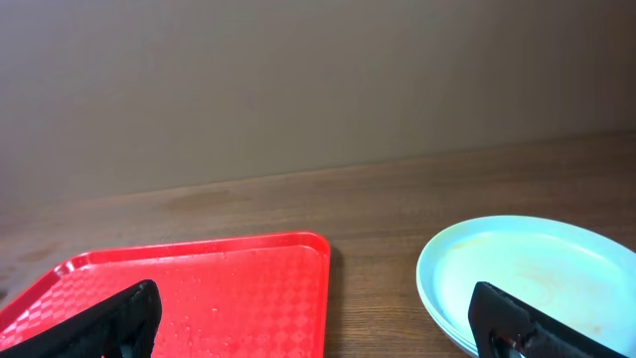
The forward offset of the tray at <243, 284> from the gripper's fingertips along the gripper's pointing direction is 0.22 m.
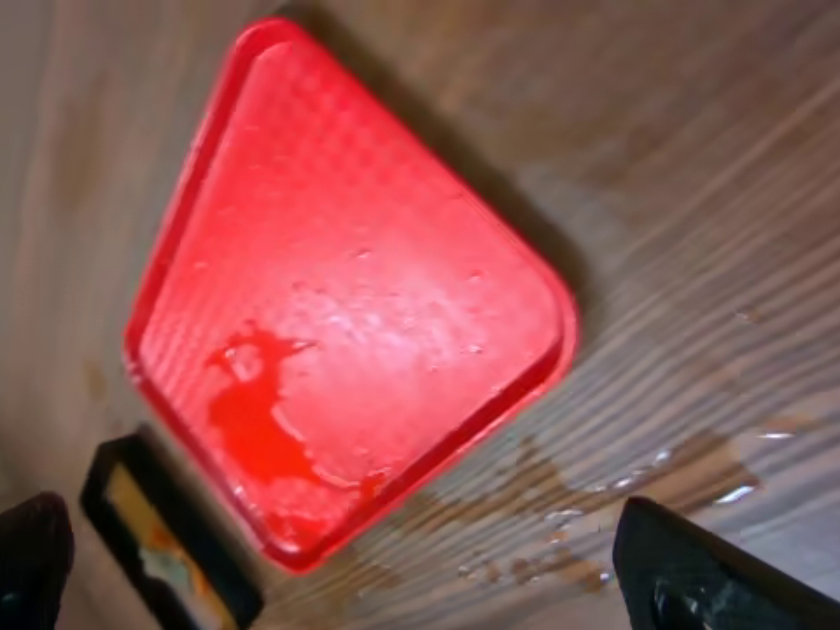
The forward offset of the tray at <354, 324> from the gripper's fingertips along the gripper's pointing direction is 0.29 m.
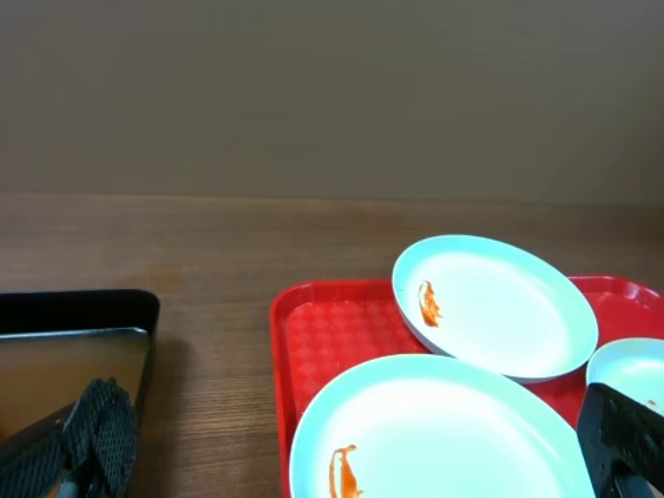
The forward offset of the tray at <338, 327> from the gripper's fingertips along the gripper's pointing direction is 0.25 m.
